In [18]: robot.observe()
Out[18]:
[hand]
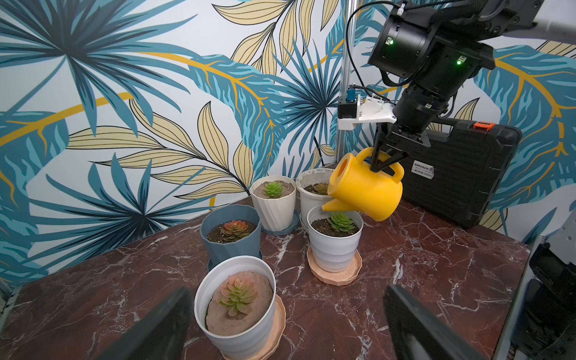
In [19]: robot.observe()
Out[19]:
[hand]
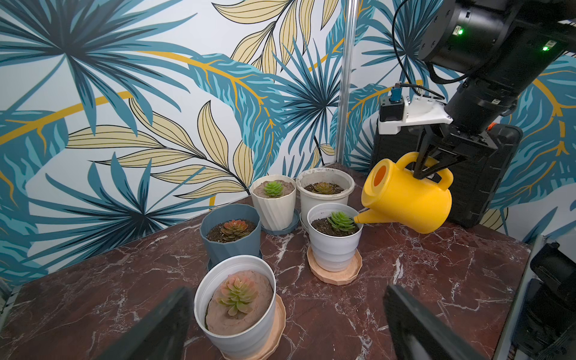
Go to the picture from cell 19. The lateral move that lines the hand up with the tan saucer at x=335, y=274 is 11.2 centimeters to the right.
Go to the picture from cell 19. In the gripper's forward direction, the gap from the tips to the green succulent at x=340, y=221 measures 32.3 centimeters.
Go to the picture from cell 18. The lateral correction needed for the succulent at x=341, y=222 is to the right.
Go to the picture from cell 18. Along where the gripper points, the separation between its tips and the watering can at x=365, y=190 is 27.6 centimeters.
